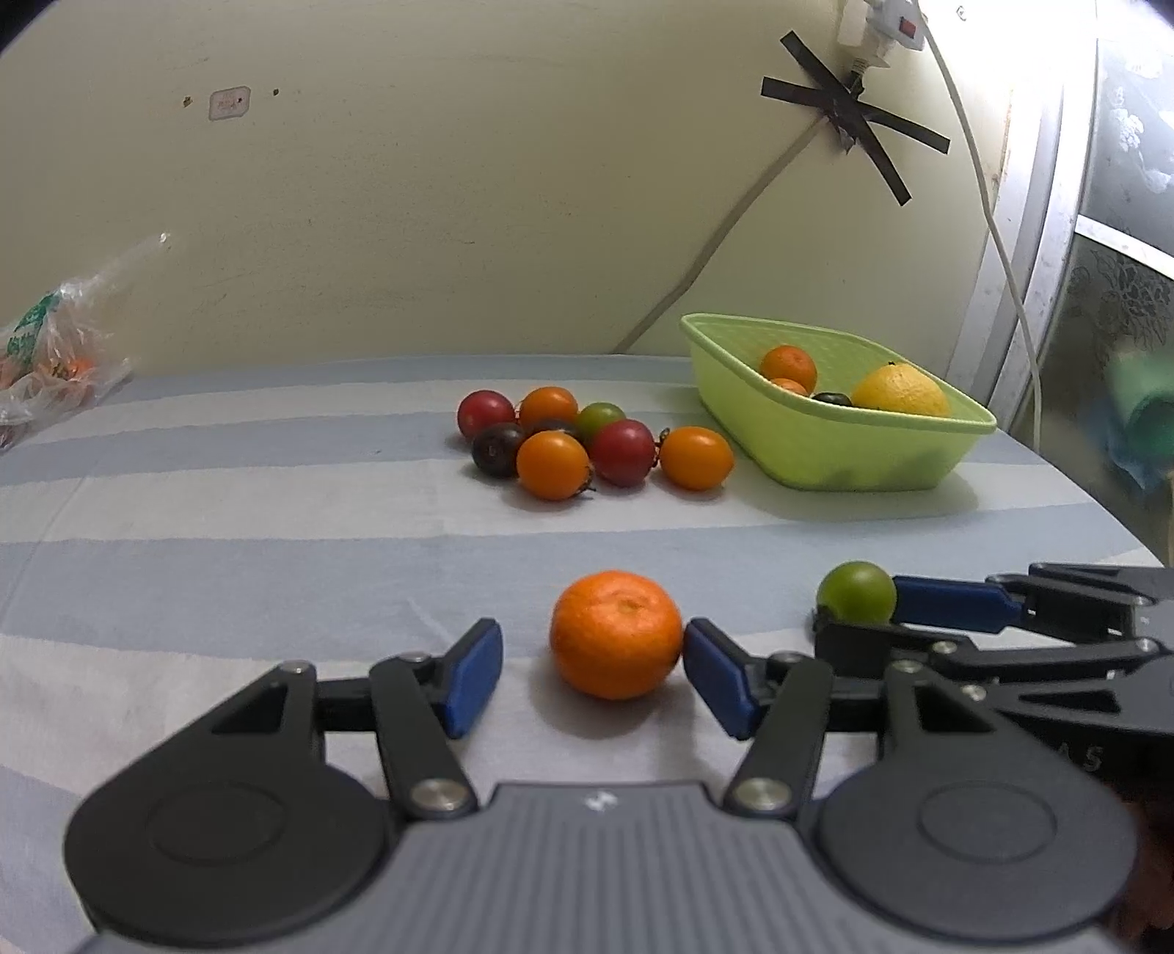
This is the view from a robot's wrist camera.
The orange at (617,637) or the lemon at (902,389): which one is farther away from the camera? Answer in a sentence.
Between the lemon at (902,389) and the orange at (617,637), the one that lies farther from the camera is the lemon.

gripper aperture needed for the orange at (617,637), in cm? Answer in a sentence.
To grasp the orange at (617,637), the gripper must open about 3.5 centimeters.

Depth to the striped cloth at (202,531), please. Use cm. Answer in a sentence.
The distance from the camera to the striped cloth at (202,531) is 19.8 centimeters.

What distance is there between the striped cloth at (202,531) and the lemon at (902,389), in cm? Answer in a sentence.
The actual distance between the striped cloth at (202,531) and the lemon at (902,389) is close to 36.6 centimeters.

